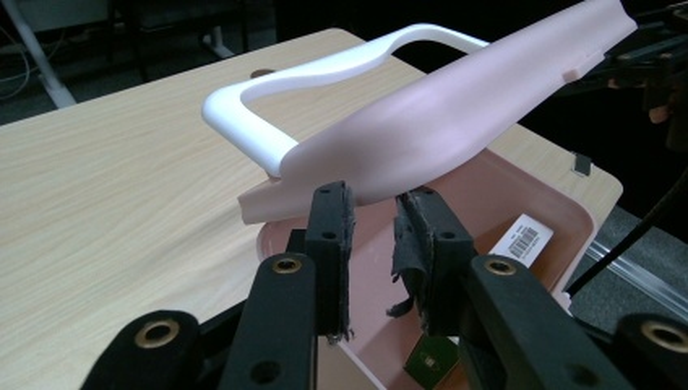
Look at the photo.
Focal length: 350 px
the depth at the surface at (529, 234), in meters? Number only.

0.287

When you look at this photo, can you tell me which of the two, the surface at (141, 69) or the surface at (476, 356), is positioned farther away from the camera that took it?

surface at (141, 69)

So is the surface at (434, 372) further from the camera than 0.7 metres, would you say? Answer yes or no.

no

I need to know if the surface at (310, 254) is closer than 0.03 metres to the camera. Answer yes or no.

no

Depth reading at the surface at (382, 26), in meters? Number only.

1.369

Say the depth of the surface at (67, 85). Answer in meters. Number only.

1.522

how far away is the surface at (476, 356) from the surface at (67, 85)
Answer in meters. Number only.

1.973

